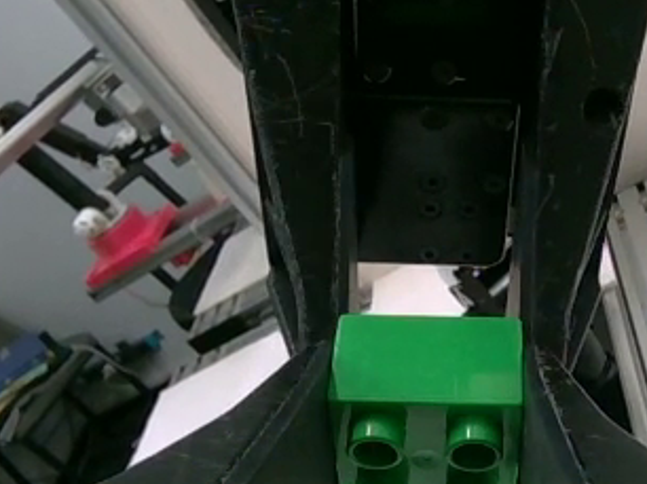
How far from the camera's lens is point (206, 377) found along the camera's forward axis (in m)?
1.05

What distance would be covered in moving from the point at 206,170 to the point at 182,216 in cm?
72.7

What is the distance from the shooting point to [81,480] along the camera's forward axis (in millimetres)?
2855

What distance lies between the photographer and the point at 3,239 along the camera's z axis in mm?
2776

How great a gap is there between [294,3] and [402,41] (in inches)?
1.19

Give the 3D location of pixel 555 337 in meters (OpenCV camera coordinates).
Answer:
(0.046, 0.019, 0.159)

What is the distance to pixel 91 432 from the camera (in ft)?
9.81

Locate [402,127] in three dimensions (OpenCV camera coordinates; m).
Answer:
(0.019, -0.027, 0.194)

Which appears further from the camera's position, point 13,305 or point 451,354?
point 13,305

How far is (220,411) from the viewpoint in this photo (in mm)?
956

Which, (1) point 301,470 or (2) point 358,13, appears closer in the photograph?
(1) point 301,470

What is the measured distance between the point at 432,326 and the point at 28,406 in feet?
8.93

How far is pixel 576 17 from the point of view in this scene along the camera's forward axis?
155 millimetres

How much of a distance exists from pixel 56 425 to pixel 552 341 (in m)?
2.92

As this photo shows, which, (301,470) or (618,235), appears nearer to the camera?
(301,470)

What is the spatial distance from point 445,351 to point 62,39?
240.1 cm

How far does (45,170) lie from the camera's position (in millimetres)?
1528

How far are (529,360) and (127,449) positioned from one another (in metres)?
2.89

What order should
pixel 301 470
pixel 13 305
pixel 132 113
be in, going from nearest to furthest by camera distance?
pixel 301 470
pixel 132 113
pixel 13 305

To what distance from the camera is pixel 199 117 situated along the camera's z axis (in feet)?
2.74

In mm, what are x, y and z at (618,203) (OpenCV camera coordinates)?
(288, -37, 781)

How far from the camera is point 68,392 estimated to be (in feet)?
9.58

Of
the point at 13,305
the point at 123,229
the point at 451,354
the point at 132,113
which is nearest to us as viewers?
the point at 451,354
